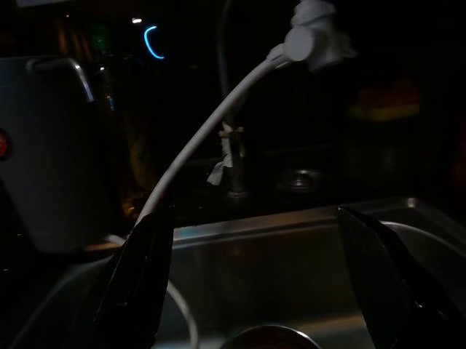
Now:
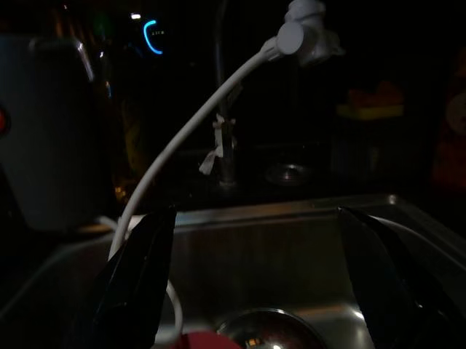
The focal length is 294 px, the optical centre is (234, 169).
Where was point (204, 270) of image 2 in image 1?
[218, 285]
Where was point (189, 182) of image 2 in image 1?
[198, 192]
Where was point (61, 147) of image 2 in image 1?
[65, 168]
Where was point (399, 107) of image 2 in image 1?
[415, 105]
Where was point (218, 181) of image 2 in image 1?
[227, 191]
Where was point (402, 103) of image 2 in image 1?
[418, 101]
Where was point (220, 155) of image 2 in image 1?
[229, 164]
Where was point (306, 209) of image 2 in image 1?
[321, 216]
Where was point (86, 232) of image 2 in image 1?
[96, 250]
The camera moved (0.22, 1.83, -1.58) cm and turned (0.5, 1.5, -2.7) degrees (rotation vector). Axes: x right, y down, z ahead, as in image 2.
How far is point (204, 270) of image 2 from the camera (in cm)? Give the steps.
Match in image 1: (218, 285)
Lens distortion: small
With the camera's turn undone = (218, 285) rotated by (-0.5, -1.5, 2.7) degrees = (205, 287)
Disparity in y = 287 - 270 = 17 px
Pixels from centre = 287 - 169 = 118 px
Depth = (focal length · move down - pixels from centre · move ahead) / disparity = (294 · 1.83 - 118 · (-1.58)) / 17 = (538.02 - (-186.44)) / 17 = 724.46 / 17 = 42.6 cm
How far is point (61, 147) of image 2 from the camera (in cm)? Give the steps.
Match in image 1: (65, 168)
Lens distortion: small
With the camera's turn undone = (65, 168) rotated by (-0.5, -1.5, 2.7) degrees = (55, 162)
Disparity in y = 162 - 147 = 15 px
Pixels from centre = 162 - 169 = -7 px
Depth = (focal length · move down - pixels from centre · move ahead) / disparity = (294 · 1.83 - (-7) · (-1.58)) / 15 = (538.02 - 11.06) / 15 = 526.96 / 15 = 35.1 cm
